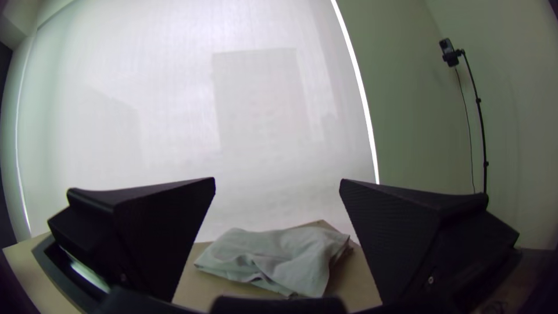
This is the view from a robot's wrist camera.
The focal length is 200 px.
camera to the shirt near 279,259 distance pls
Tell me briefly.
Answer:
From the lens, the shirt near 279,259 is about 12 inches away.
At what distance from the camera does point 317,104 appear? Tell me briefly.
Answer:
The estimated depth of point 317,104 from the camera is 26 inches.
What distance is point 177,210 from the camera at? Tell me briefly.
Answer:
The distance from the camera to point 177,210 is 3 inches.
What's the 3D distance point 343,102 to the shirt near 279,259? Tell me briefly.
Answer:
The distance from point 343,102 to the shirt near 279,259 is 22 inches.
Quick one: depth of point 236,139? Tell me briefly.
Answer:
The z-distance from the camera to point 236,139 is 23 inches.
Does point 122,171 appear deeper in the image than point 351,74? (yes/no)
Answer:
no
